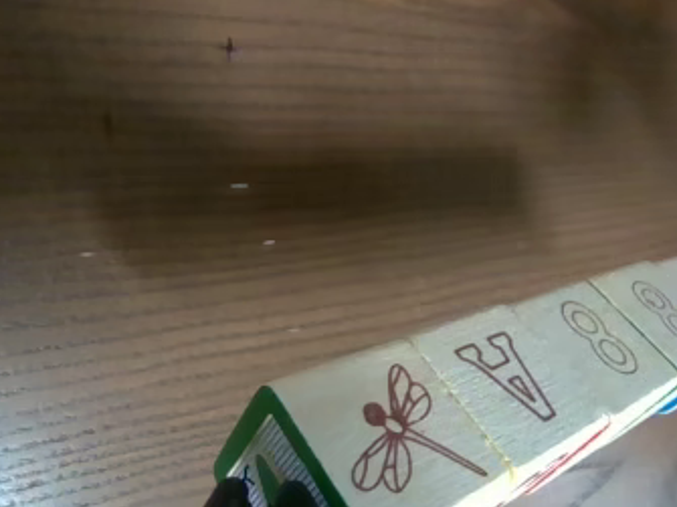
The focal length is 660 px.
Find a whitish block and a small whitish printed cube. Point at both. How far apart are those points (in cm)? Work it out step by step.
Whitish block: at (360, 429), depth ≈ 9.7 cm
Small whitish printed cube: at (544, 423), depth ≈ 10.9 cm
Offset across the image ≈ 3.3 cm
Depth offset = 10.9 - 9.7 = 1.2 cm
Distance = √(offset across the image² + depth offset²) = √(3.3² + 1.2²) = 3.5 cm
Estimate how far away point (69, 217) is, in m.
0.15
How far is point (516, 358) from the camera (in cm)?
11.7
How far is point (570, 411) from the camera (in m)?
0.11
